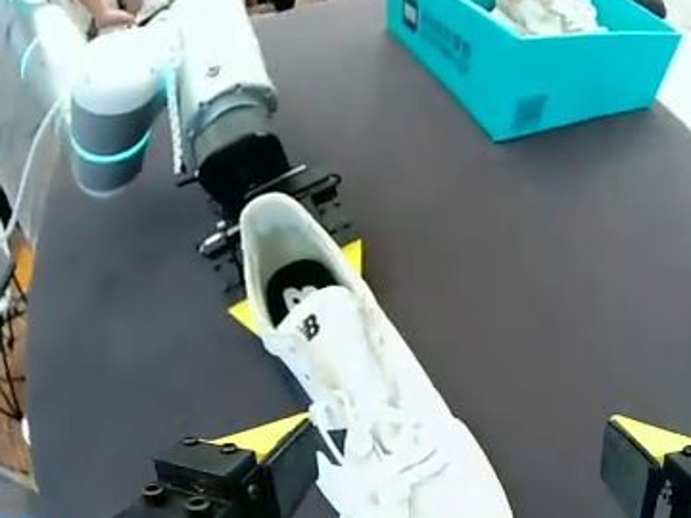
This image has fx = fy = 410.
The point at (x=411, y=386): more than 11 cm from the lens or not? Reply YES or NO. YES
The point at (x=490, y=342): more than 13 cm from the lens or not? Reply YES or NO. YES
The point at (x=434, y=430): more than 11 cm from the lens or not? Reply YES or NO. YES
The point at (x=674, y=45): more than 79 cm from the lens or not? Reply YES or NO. NO
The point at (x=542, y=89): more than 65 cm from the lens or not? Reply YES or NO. NO
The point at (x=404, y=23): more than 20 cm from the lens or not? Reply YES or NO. YES
